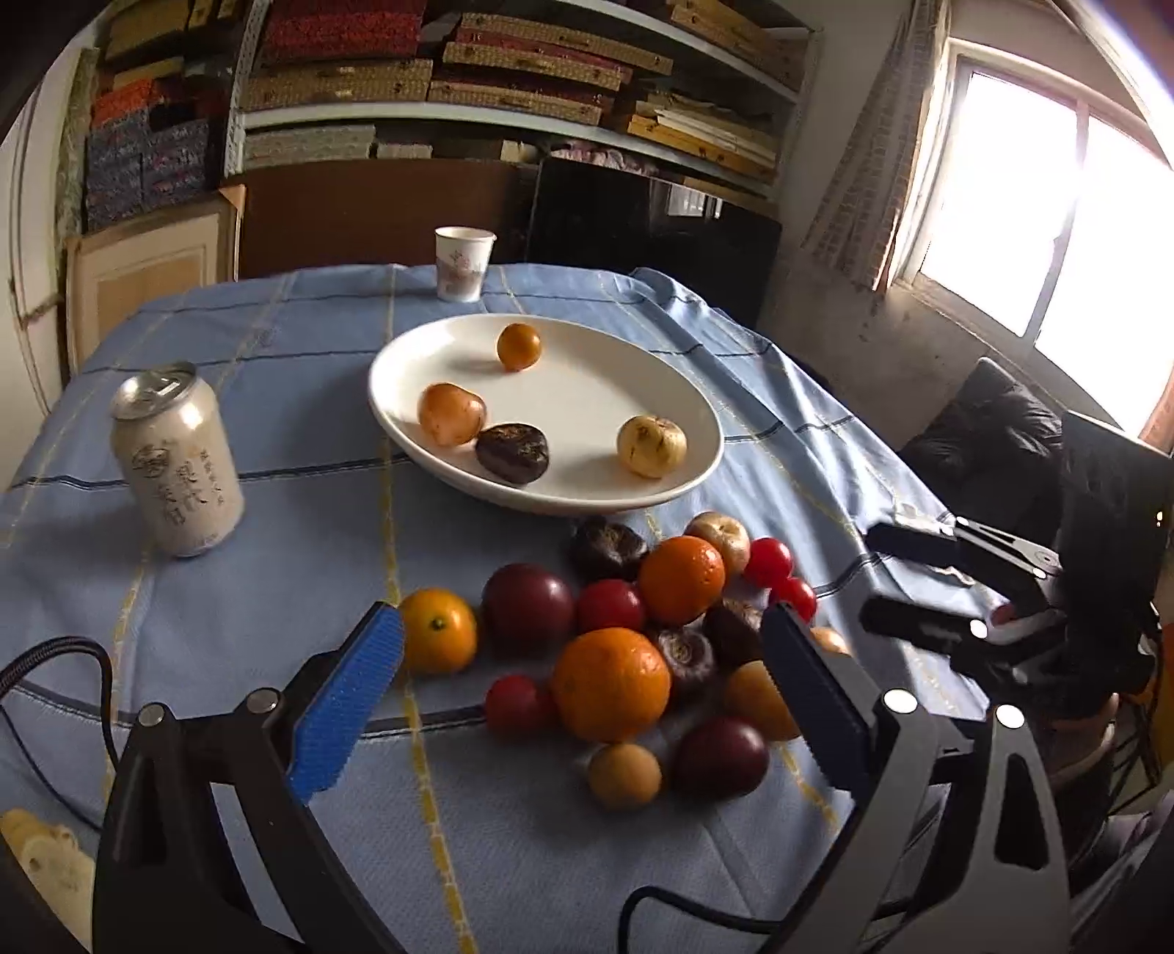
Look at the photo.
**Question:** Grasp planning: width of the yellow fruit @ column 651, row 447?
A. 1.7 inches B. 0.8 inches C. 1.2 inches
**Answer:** A

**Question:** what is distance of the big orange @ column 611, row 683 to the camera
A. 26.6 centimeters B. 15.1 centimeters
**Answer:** B

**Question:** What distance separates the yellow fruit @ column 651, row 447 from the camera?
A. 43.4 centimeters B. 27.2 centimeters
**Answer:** B

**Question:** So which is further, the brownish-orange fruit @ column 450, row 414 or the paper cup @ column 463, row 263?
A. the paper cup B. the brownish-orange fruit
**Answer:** A

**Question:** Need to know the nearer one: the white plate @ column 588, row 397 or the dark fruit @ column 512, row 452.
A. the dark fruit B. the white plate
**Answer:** A

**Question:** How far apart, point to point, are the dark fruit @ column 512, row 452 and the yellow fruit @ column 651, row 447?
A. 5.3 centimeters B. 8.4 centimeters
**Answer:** B

